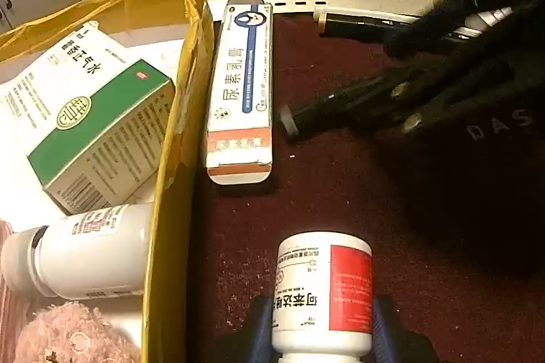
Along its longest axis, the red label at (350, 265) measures 0.027 m.
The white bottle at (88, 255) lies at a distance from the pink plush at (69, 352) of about 0.036 m.
